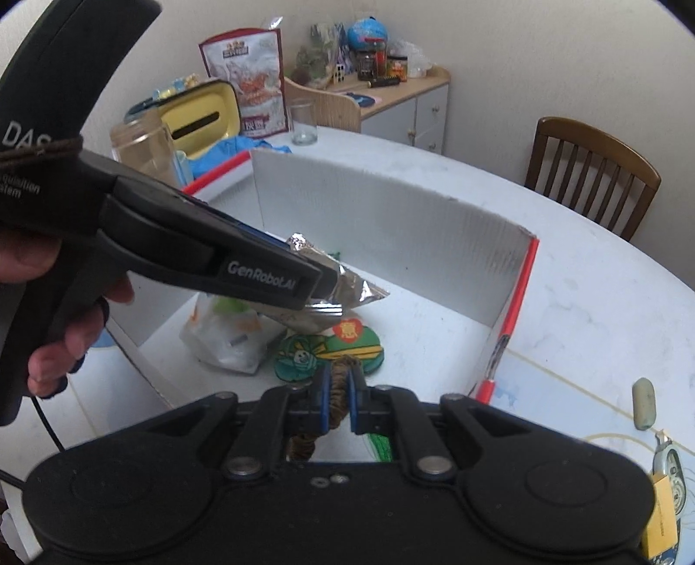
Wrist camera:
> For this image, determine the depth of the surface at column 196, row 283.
90 millimeters
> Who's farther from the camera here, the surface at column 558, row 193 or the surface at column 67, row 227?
the surface at column 558, row 193
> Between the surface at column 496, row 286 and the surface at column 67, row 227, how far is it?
268 millimeters
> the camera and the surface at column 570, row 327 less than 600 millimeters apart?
yes
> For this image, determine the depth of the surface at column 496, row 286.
239 millimeters
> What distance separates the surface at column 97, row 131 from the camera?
432 millimeters
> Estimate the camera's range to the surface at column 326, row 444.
216 millimeters
